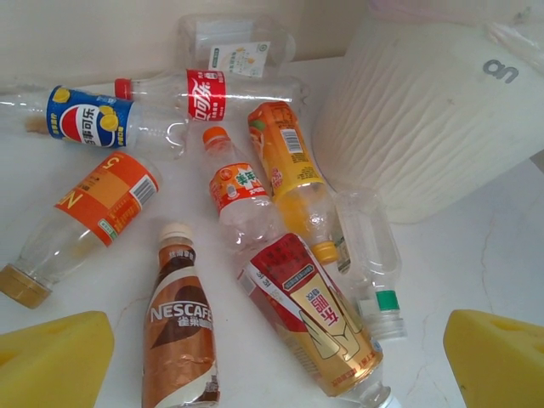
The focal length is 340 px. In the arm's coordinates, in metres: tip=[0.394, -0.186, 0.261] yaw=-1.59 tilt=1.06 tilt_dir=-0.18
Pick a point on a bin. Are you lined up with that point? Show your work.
Bin: pixel (425, 119)
Going straight down, the gripper lands at: (210, 387)
Gap right in the picture ~ 0.159 m
Gap up in the picture ~ 0.203 m
Picture right, in the arm's axes = (cos(yaw), sin(yaw)) = (cos(-1.59), sin(-1.59)) = (-0.019, -1.000)
Picture up, in the arm's axes = (-sin(yaw), cos(yaw)) = (1.000, -0.019)
Move = gap right * picture right + gap up * picture up = 0.159 * (-0.019, -1.000) + 0.203 * (1.000, -0.019) = (0.200, -0.163) m
Target = tip + move = (0.394, -0.186) + (0.200, -0.163) = (0.594, -0.349) m
Length of the move = sqrt(0.200**2 + (-0.163)**2) = 0.258 m
Lined up (within 0.02 m)? 0.258 >= 0.02, so no
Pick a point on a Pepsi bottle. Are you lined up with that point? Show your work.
Pepsi bottle: pixel (85, 123)
Going straight down, the gripper lands at: (210, 387)
Gap right in the picture ~ -0.150 m
Gap up in the picture ~ 0.235 m
Picture right, in the arm's axes = (cos(yaw), sin(yaw)) = (cos(-1.59), sin(-1.59)) = (-0.019, -1.000)
Picture up, in the arm's axes = (-sin(yaw), cos(yaw)) = (1.000, -0.019)
Move = gap right * picture right + gap up * picture up = -0.150 * (-0.019, -1.000) + 0.235 * (1.000, -0.019) = (0.238, 0.146) m
Target = tip + move = (0.394, -0.186) + (0.238, 0.146) = (0.632, -0.040) m
Length of the move = sqrt(0.238**2 + 0.146**2) = 0.279 m
Lined up (within 0.02 m)? 0.279 >= 0.02, so no
